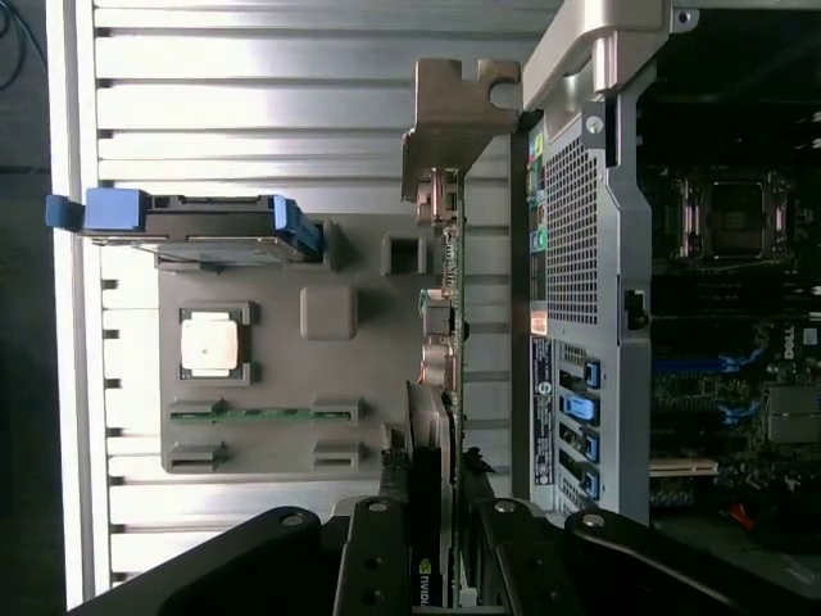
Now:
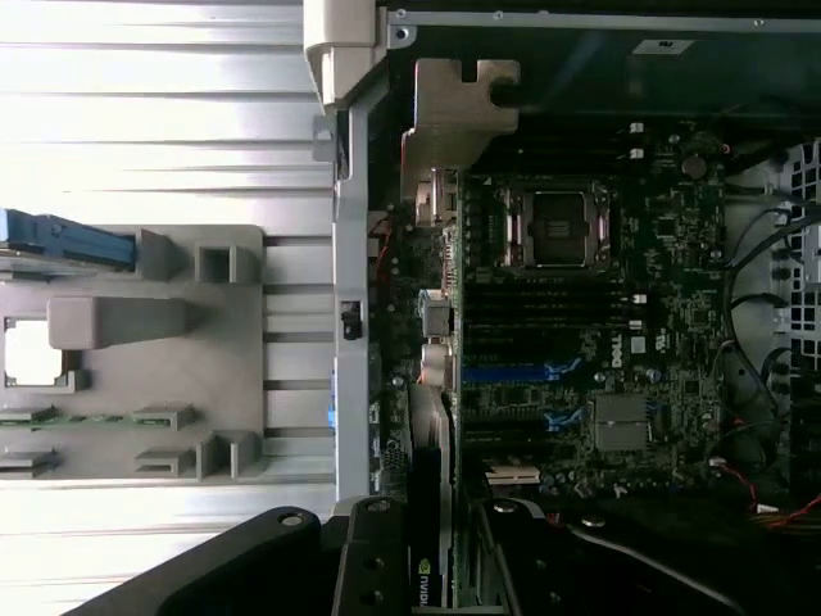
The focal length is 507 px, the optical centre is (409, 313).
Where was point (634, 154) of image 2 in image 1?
[816, 144]
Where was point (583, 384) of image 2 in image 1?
[754, 376]
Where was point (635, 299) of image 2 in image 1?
[814, 291]
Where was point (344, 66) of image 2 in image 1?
[627, 50]
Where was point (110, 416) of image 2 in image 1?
[285, 409]
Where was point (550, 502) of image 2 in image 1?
[726, 494]
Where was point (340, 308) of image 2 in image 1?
[623, 298]
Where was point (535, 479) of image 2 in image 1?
[713, 471]
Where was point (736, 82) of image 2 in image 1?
out of view
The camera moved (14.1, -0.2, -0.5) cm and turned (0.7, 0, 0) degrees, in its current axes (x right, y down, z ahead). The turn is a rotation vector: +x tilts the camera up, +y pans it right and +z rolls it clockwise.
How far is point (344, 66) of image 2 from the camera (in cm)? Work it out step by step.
Same point in image 1: (627, 50)
Lens distortion: small
Without the rotation = (627, 50) rotated by (-0.7, 0, 0) degrees = (626, 58)
Disparity in x = 626 - 344 = 282 px
Pixels from centre = 626 - 409 = 217 px
Depth = (focal length · move right - pixels from centre · move ahead) / disparity = (507 · 14.1 - 217 · (-0.5)) / 282 = (7148.7 - (-108.5)) / 282 = 7257.2 / 282 = 25.7 cm
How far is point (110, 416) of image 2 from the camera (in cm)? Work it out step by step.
Same point in image 1: (285, 409)
Lens distortion: small
Without the rotation = (285, 409) rotated by (-0.7, 0, 0) degrees = (285, 415)
Disparity in x = 285 - 110 = 175 px
Pixels from centre = 285 - 409 = -124 px
Depth = (focal length · move right - pixels from centre · move ahead) / disparity = (507 · 14.1 - (-124) · (-0.5)) / 175 = (7148.7 - 62) / 175 = 7086.7 / 175 = 40.5 cm
